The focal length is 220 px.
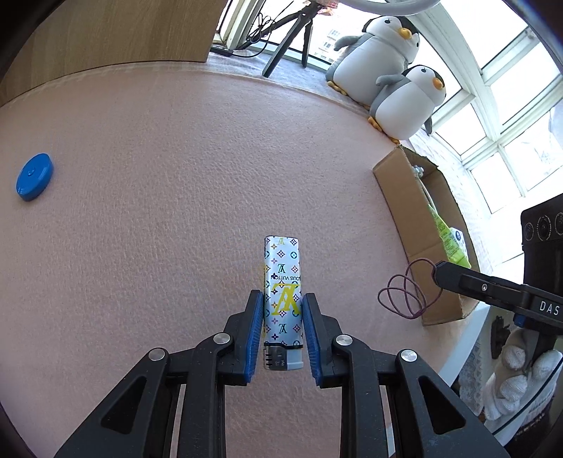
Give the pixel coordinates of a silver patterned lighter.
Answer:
(281, 275)

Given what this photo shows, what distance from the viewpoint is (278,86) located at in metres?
0.308

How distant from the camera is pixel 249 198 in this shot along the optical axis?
193mm

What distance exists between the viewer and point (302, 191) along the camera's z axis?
0.741ft

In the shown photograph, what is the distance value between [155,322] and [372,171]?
1.119ft

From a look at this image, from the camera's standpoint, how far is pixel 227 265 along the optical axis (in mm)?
162

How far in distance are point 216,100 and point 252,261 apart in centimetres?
21.7

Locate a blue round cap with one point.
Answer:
(34, 175)

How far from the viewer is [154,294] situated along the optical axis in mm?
129

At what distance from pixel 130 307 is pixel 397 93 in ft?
1.765

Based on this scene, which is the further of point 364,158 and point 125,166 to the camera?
point 364,158

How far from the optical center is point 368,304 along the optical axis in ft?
0.675

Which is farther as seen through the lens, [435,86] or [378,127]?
[378,127]

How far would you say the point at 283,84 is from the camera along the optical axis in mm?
322

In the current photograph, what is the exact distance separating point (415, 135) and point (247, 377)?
2.745 feet

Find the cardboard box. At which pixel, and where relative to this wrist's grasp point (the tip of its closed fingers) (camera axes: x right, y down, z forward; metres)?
[397,183], offset (0.163, -0.115, 0.138)

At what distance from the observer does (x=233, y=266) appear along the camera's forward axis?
0.164 metres

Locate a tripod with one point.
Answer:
(291, 35)

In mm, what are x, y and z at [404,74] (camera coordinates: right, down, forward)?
(265, -362, 313)

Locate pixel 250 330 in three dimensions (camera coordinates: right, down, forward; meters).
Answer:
(-0.014, 0.038, 0.085)

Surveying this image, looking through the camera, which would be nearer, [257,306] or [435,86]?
[257,306]
